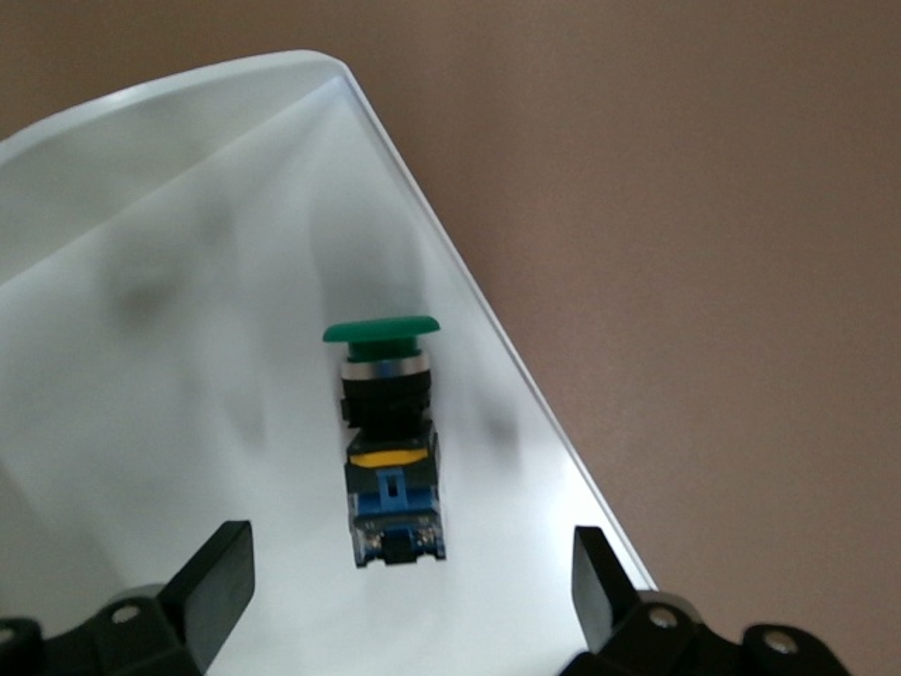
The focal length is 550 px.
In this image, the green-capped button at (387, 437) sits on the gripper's left.
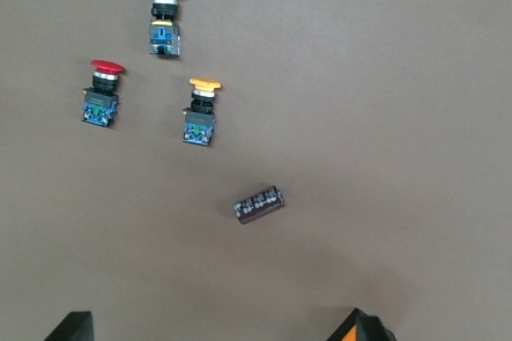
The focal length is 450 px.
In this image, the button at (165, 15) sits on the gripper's left.
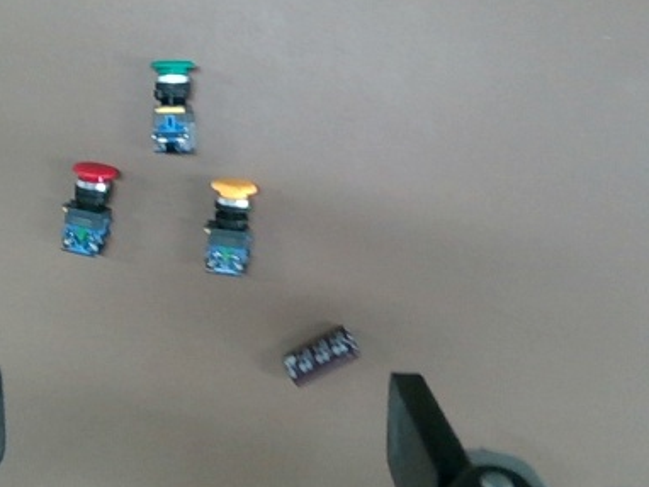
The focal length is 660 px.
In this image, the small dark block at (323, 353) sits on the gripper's right.
